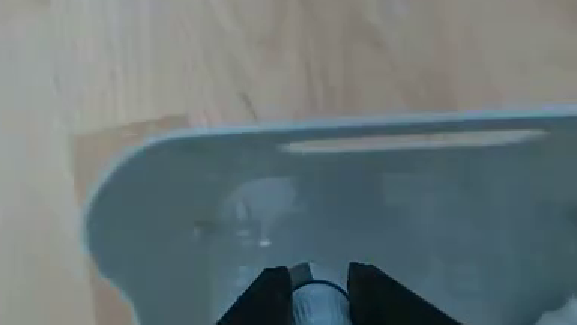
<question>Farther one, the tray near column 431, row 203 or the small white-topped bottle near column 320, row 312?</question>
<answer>The tray.</answer>
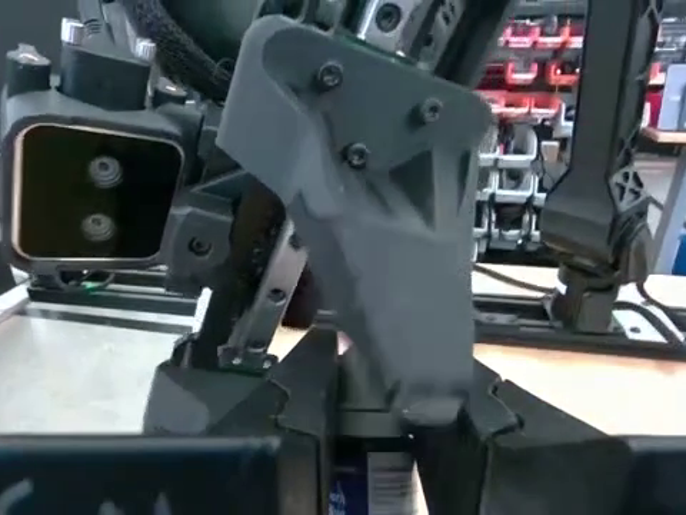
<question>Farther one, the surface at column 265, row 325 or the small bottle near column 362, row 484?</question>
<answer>The surface at column 265, row 325.</answer>
